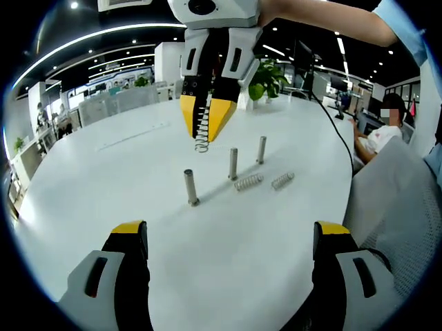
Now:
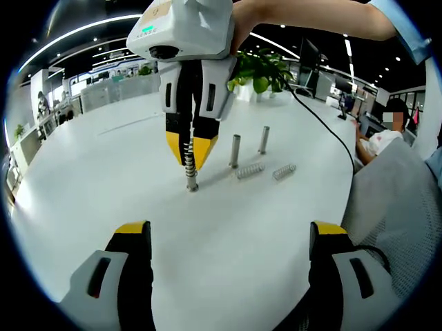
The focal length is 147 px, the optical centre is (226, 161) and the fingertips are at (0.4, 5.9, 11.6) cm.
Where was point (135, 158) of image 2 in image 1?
[137, 174]
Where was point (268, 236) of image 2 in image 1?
[269, 245]
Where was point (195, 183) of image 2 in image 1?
[195, 197]
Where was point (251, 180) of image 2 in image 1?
[251, 190]
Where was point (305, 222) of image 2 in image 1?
[305, 229]
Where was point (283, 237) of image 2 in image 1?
[284, 246]
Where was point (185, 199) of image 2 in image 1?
[186, 213]
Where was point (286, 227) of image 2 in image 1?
[287, 236]
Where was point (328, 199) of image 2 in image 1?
[328, 204]
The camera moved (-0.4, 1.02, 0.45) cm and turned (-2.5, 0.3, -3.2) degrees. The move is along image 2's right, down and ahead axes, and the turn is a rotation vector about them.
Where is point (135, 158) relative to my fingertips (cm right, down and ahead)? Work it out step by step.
Match in image 1: (137, 174)
Lens distortion: too large to triangulate
Depth by eye: about 24.8 cm
Right of the camera: about -17.9 cm
Down from the camera: about -0.4 cm
Offset = (right, down, depth) - fingertips = (-17.9, -0.4, 24.8) - (0.4, 5.9, 11.6) = (-18.3, -6.3, 13.2) cm
Between the fingers? no
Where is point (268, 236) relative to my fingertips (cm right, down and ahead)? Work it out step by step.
Match in image 1: (269, 245)
Lens distortion: too large to triangulate
Depth by eye: about 14.8 cm
Right of the camera: about 4.9 cm
Down from the camera: about 8.7 cm
Offset = (right, down, depth) - fingertips = (4.9, 8.7, 14.8) - (0.4, 5.9, 11.6) = (4.5, 2.8, 3.2) cm
Between the fingers? no
